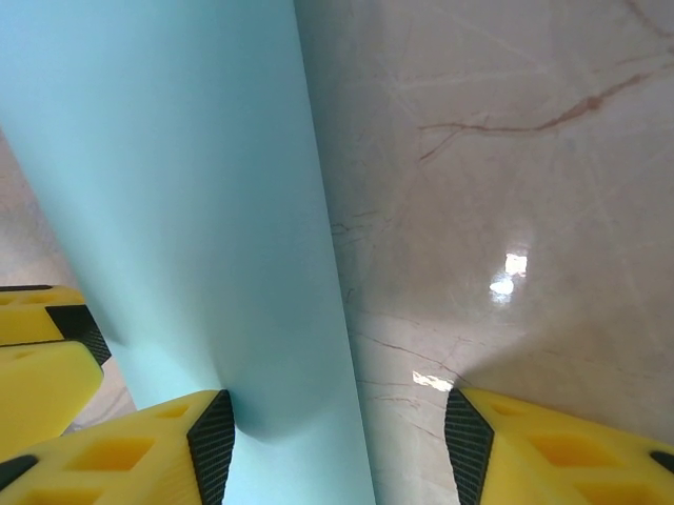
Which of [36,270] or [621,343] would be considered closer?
[621,343]

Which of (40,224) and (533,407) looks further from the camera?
(40,224)

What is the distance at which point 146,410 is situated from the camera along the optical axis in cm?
7.7

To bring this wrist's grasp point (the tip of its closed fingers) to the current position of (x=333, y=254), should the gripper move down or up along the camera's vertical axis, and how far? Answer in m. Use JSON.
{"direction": "up", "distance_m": 0.035}

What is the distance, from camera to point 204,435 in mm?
76

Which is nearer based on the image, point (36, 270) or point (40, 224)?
point (40, 224)

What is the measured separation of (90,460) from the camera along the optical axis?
0.215 ft

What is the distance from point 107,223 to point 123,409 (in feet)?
0.64

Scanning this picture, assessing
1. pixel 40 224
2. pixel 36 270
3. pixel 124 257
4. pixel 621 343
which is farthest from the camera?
pixel 36 270

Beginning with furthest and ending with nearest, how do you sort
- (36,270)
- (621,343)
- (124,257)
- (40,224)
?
(36,270) > (40,224) > (124,257) > (621,343)

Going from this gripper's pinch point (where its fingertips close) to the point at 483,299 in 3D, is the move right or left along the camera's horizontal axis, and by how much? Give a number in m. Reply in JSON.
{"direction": "right", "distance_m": 0.027}

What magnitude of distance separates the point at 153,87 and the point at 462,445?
0.09 m

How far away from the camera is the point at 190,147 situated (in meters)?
0.07

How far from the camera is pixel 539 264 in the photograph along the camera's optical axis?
68mm

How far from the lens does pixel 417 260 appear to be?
0.08m

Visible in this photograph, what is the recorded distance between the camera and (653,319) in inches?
2.44

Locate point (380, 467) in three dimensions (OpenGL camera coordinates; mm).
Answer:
(14, -63, -122)

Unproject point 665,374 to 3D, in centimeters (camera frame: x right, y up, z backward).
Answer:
(5.3, -1.9, -6.5)

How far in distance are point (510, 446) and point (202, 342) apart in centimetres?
6.1

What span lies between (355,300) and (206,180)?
0.141 ft

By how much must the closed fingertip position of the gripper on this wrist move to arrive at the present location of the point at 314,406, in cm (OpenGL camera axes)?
(-0.6, 0.0, -0.2)

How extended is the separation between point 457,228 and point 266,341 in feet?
0.14

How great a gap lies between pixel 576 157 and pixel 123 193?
76mm

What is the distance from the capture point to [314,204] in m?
0.08

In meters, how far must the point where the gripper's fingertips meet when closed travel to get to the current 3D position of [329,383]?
0.006

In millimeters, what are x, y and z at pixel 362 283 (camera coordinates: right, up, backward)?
(7, -6, -91)

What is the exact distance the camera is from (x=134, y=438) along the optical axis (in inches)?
2.71
